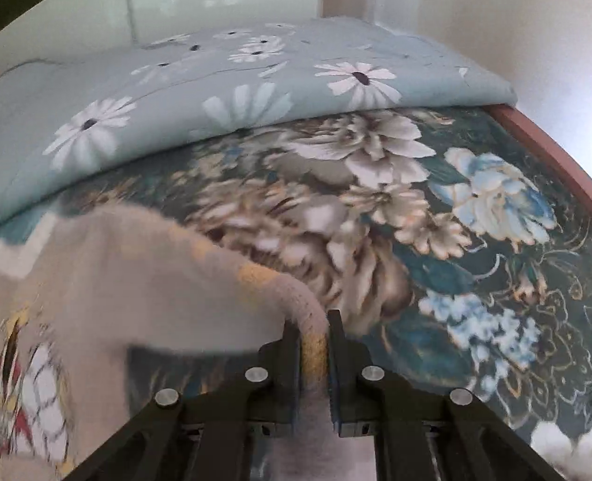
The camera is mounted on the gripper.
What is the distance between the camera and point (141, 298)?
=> Roughly 19.2 cm from the viewpoint.
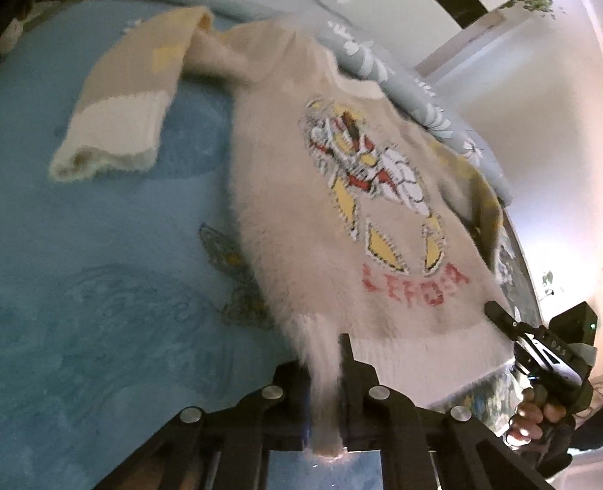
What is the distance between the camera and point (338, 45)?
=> Roughly 44.2 cm from the viewpoint.
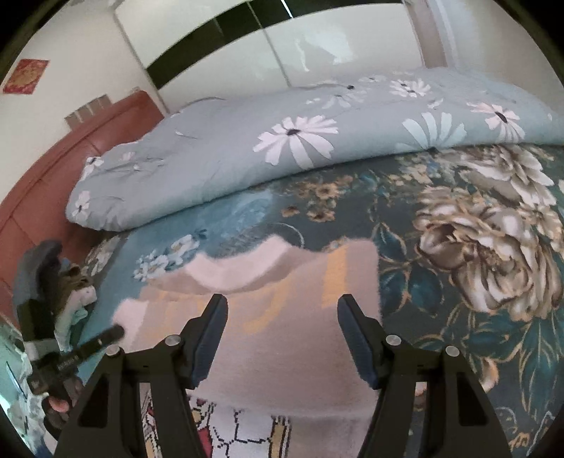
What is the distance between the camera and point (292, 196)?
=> Roughly 37.2 cm from the viewpoint.
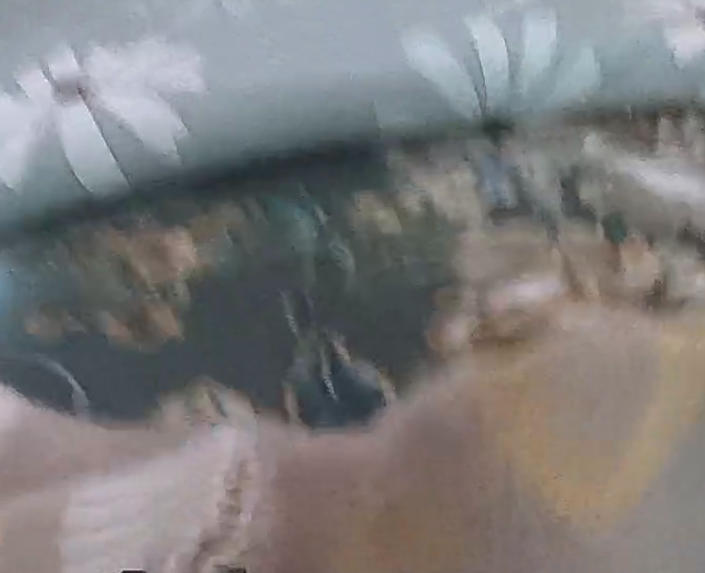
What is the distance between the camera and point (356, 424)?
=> Roughly 23.4 cm from the viewpoint.
